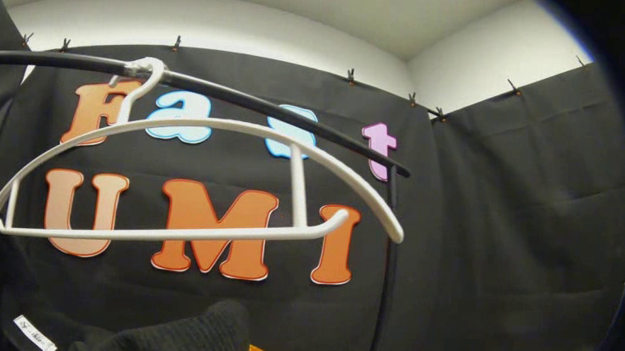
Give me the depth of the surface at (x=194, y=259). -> 73.6 cm.
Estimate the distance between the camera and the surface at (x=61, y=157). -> 61.8 cm.
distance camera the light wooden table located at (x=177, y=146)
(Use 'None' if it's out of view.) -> None
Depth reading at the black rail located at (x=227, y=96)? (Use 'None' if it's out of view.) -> 28.0 cm.
